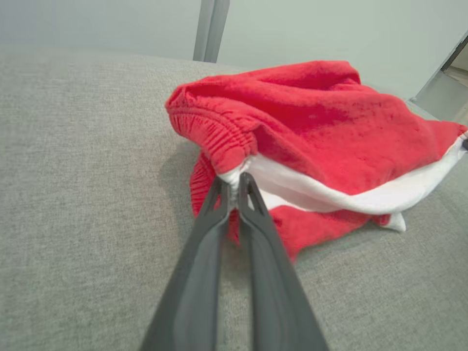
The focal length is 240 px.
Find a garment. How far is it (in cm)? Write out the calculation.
Pixel: (343, 156)
Opposite edges: (305, 63), (347, 232)
Size in pixels = √((347 − 305)² + (232 − 63)²) = 174 px
Physical size ≈ 11.8 cm
Depth = focal length × physical size ÷ size in pixels = 240 × 11.8 ÷ 174 = 16.3 cm
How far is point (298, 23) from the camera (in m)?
0.679
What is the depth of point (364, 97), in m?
0.163
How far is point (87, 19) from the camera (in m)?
0.509
